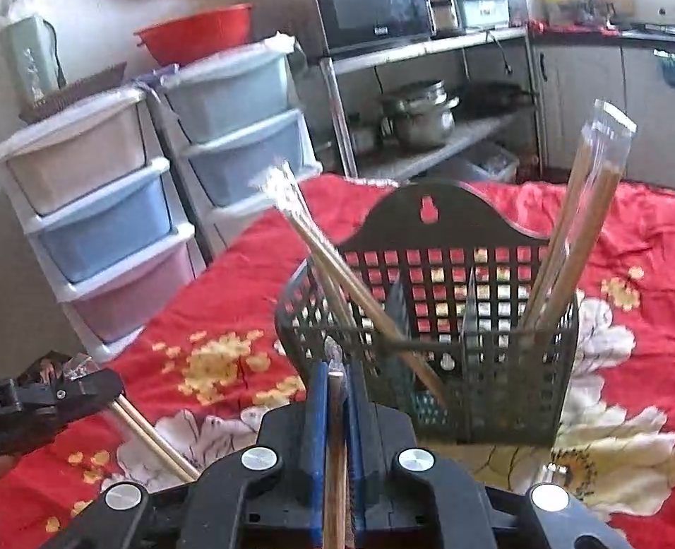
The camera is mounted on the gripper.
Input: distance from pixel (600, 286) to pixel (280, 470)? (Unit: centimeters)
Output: Around 38.5 cm, point to point.
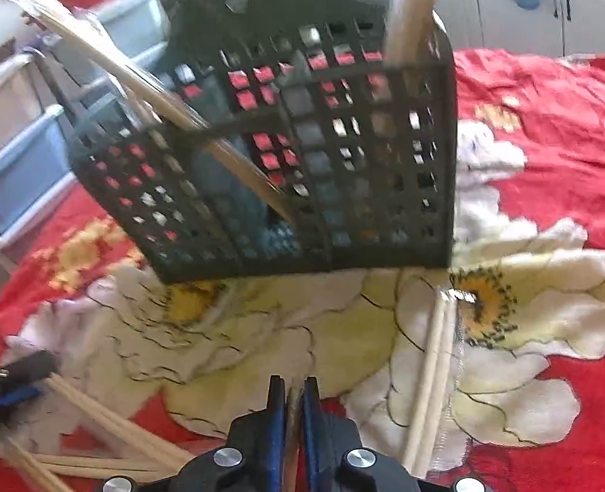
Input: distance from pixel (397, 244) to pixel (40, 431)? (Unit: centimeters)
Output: Around 23.9 cm, point to point.
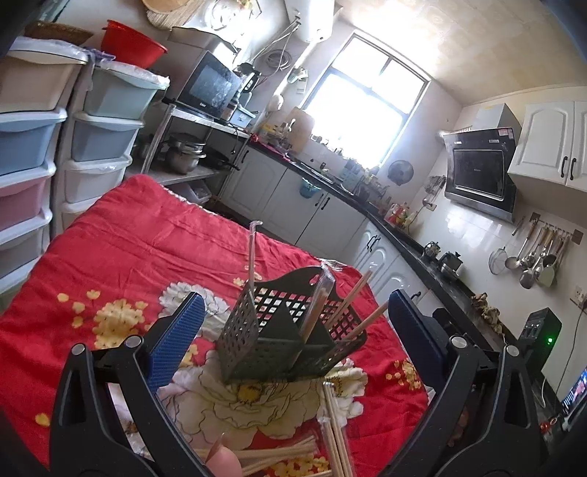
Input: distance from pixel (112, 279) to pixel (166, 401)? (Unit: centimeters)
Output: Around 18.5 cm, point to point.
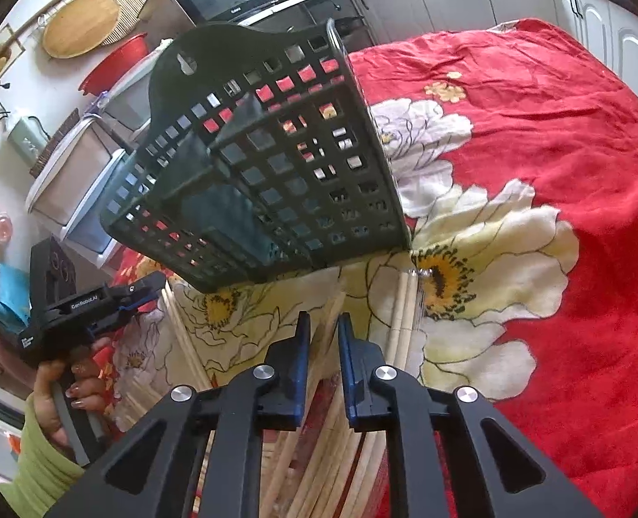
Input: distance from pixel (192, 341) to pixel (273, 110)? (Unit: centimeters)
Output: Around 18.1 cm, point to point.
